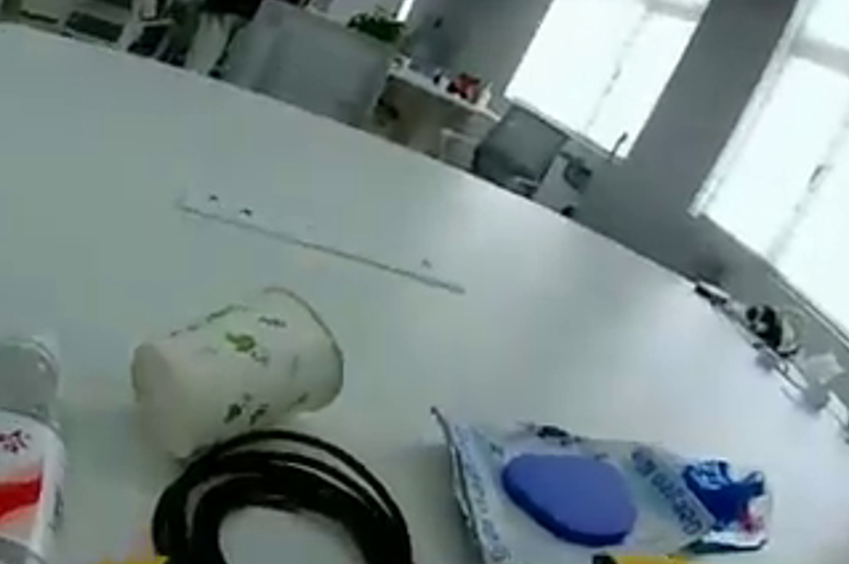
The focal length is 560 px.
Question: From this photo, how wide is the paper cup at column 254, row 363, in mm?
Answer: The width across the paper cup at column 254, row 363 works out to 53 mm.

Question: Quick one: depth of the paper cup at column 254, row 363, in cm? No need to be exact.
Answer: The camera is separated from the paper cup at column 254, row 363 by 24 cm.

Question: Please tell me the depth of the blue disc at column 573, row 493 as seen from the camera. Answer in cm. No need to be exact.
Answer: The camera is separated from the blue disc at column 573, row 493 by 33 cm.

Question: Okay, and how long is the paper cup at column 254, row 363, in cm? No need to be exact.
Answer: The overall length of the paper cup at column 254, row 363 works out to 10 cm.

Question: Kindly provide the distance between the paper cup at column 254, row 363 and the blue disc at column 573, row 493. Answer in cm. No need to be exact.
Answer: The paper cup at column 254, row 363 and the blue disc at column 573, row 493 are 22 cm apart.

